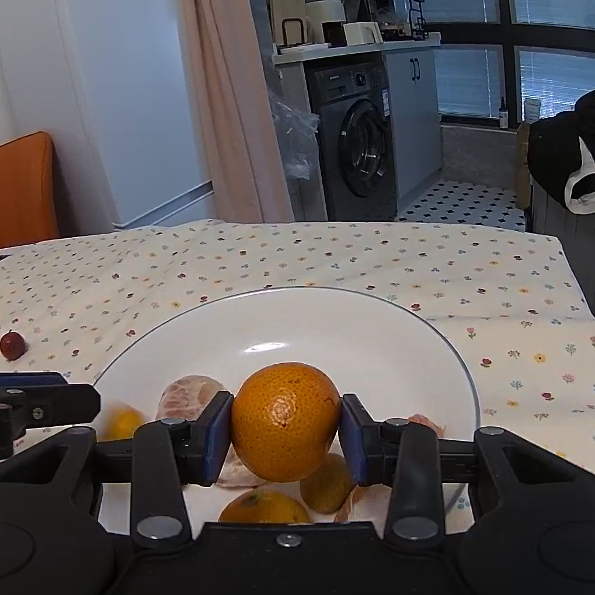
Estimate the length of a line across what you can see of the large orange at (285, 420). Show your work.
Actual span ≈ 3.7 cm
Edge pixels: (285, 363), (285, 482)
Apparent span = 482 - 363 = 119 px
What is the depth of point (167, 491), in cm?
6.7
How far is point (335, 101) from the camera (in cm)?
156.7
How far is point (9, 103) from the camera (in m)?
1.12
